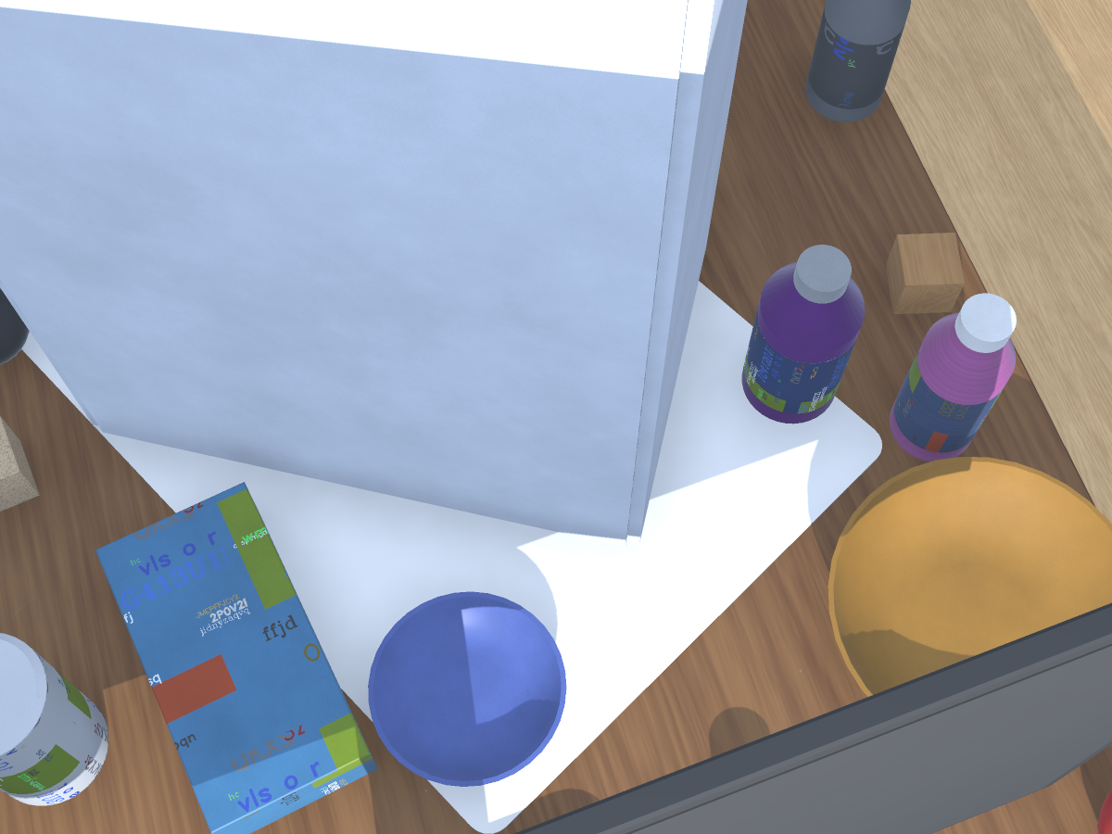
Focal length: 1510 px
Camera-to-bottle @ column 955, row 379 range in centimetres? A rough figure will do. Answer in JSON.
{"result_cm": 84}
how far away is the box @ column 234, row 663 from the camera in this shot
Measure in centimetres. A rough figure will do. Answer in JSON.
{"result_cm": 84}
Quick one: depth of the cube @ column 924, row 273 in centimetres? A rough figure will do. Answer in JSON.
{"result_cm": 95}
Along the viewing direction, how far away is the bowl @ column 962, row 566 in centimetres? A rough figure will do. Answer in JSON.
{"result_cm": 90}
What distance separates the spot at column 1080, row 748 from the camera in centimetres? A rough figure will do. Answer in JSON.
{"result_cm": 60}
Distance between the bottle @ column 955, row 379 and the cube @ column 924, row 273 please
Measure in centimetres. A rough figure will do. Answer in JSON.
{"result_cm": 12}
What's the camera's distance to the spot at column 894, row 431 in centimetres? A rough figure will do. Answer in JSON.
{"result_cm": 93}
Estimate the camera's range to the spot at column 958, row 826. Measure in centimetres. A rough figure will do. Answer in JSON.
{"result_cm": 84}
